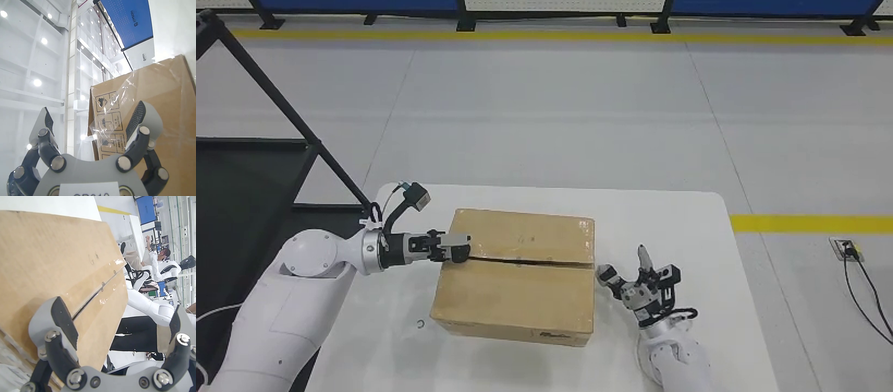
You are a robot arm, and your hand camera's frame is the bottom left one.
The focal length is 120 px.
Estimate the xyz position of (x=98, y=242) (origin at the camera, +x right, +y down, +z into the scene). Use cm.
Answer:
(0.1, -9.7, 22.8)

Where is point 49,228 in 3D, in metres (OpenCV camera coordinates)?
(-0.054, -0.073, 0.142)

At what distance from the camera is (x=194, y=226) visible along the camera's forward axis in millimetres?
4529

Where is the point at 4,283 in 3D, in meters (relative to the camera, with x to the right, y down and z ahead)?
(-0.069, -0.008, 0.097)

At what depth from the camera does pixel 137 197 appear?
484.5cm

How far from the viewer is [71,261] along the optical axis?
0.525 ft

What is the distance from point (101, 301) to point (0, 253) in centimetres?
14.6

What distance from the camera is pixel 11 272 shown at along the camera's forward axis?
10.3 cm

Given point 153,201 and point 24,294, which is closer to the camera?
point 24,294

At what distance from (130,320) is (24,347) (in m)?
1.248

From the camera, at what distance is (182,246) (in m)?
5.152

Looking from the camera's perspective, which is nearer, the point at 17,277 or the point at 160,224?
the point at 17,277

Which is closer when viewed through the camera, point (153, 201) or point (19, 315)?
point (19, 315)

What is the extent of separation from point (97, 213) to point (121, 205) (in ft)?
12.203

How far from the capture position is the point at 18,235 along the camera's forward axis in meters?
0.113

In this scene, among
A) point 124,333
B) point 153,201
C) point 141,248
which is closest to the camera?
point 124,333

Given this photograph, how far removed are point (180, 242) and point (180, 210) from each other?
54.30 inches

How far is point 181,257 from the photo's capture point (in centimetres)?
528.6

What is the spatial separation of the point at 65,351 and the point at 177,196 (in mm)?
7091

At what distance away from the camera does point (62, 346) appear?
0.254ft

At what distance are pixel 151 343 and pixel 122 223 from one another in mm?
3500

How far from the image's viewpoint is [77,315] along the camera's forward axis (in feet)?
0.501

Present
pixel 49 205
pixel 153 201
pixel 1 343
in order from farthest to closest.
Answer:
pixel 153 201
pixel 49 205
pixel 1 343
